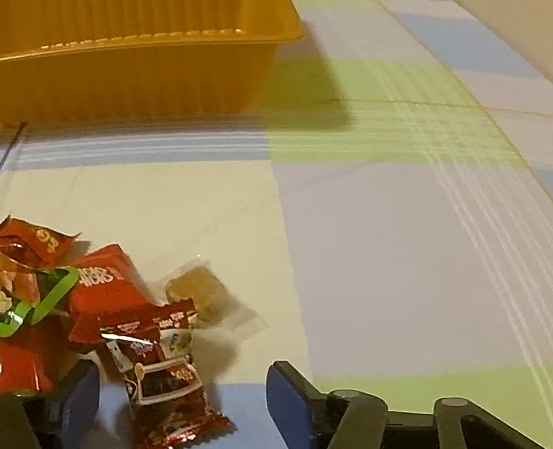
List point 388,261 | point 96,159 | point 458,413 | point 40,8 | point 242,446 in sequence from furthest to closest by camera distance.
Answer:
1. point 40,8
2. point 96,159
3. point 388,261
4. point 242,446
5. point 458,413

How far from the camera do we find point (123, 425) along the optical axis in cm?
16.4

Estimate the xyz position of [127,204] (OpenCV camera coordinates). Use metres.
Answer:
(-0.080, -0.011, 0.259)

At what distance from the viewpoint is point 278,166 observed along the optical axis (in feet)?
0.95

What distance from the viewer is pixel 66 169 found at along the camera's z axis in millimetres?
282

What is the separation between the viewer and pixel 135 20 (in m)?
0.43

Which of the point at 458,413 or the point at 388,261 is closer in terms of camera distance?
the point at 458,413

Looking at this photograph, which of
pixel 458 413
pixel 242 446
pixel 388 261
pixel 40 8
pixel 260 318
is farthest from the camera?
pixel 40 8

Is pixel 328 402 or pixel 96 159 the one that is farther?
pixel 96 159

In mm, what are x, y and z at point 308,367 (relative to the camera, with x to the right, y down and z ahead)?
(14, 56, 190)

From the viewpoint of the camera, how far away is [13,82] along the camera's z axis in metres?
0.28

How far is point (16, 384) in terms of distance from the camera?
0.14 meters

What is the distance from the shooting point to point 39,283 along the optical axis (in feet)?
0.56

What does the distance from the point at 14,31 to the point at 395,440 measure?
0.48 m

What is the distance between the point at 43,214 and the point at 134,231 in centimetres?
5.7

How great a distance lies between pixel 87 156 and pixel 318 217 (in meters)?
0.15

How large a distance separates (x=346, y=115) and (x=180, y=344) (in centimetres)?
22.3

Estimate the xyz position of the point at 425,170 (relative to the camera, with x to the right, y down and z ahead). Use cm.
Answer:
(9.2, -3.4, 29.4)

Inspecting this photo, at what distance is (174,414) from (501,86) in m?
0.38

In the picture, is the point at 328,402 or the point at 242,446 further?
the point at 242,446

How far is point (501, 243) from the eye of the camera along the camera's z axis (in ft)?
0.82

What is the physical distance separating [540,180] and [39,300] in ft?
0.99

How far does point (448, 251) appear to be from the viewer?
0.24 m
